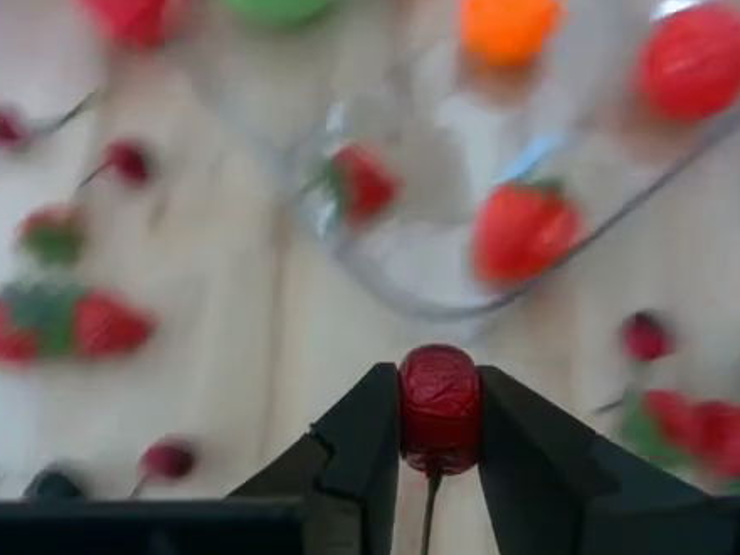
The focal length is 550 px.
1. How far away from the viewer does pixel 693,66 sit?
about 25 cm
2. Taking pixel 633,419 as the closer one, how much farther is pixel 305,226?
about 5 cm
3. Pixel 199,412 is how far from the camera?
about 26 cm
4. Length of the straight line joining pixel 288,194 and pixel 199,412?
about 12 cm
